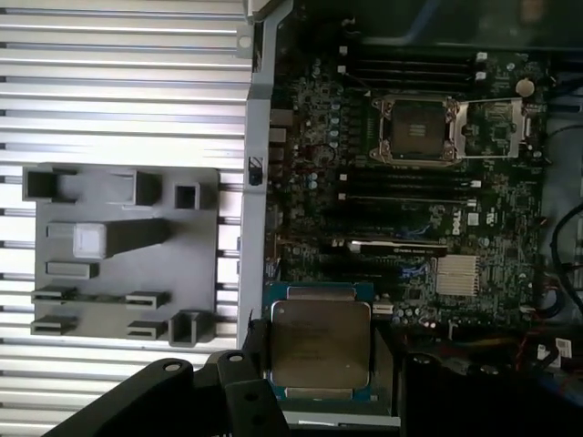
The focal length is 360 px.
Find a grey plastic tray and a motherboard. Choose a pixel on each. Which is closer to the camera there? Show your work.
Grey plastic tray: at (118, 246), depth ≈ 31.0 cm
Motherboard: at (409, 228), depth ≈ 40.2 cm
Depths: 31.0 < 40.2
Closer to the camera: grey plastic tray
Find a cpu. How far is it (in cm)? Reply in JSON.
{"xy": [319, 341], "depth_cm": 15.6}
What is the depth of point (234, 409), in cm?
8.4
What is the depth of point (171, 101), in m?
0.424
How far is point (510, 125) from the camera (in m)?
0.396
